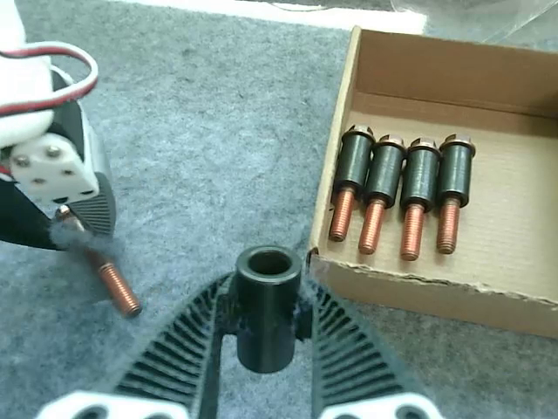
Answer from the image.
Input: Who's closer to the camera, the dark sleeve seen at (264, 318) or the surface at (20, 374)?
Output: dark sleeve seen at (264, 318)
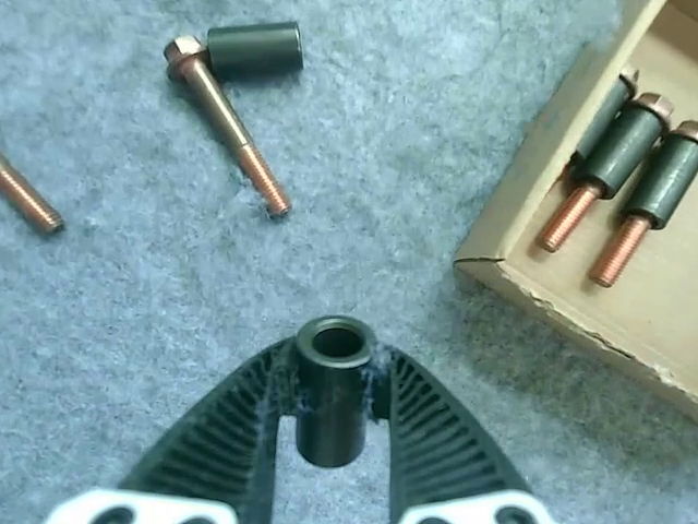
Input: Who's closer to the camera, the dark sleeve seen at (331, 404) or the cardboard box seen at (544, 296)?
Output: dark sleeve
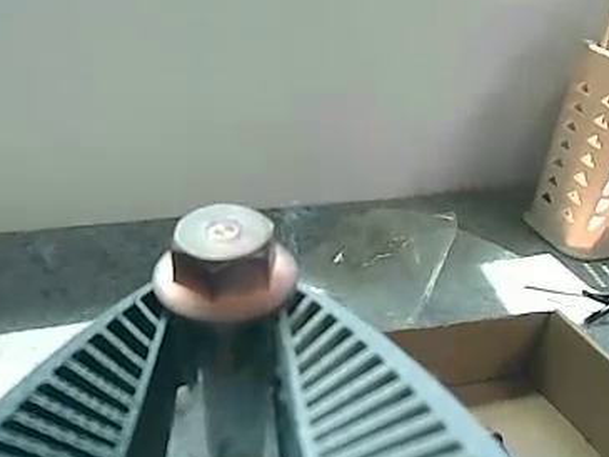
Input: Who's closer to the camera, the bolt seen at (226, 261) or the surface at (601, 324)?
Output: bolt seen at (226, 261)
